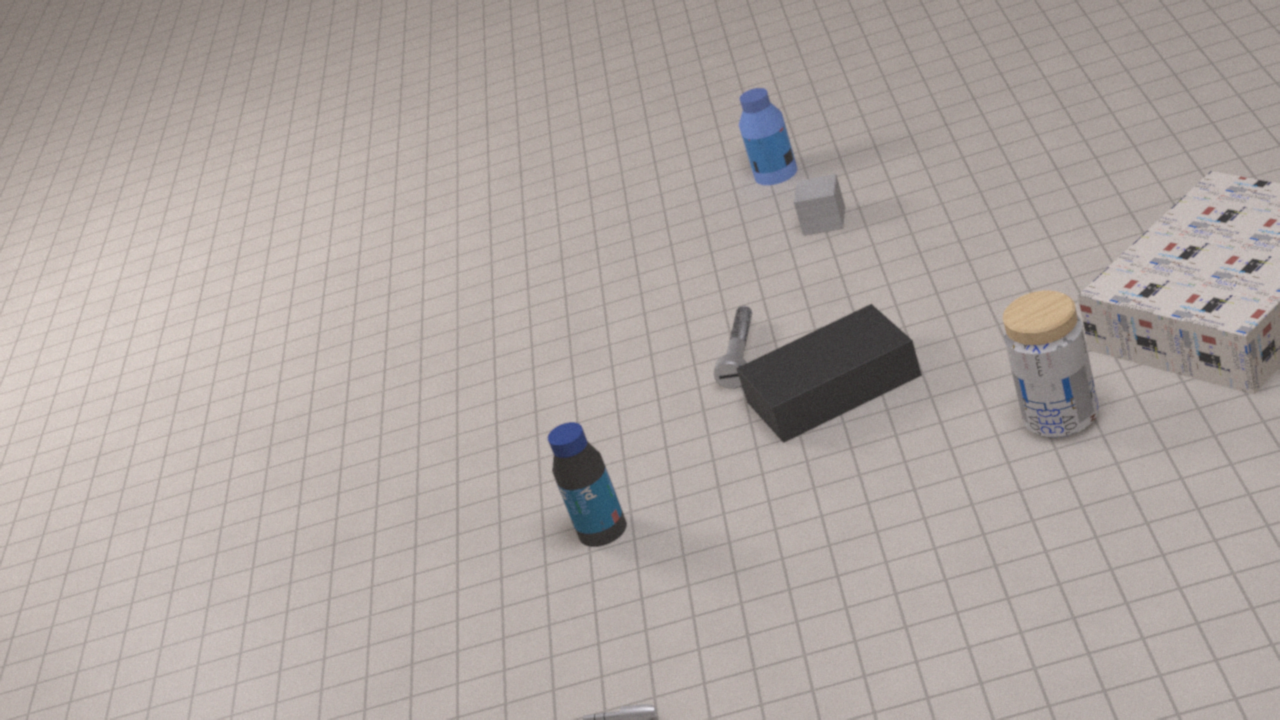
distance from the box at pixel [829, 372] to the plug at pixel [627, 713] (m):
0.4
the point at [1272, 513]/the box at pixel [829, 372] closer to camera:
point at [1272, 513]
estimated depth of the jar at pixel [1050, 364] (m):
1.5
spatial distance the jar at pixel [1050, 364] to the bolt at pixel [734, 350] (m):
0.3
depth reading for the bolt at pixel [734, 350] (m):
1.7
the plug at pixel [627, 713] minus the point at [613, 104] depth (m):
-0.9
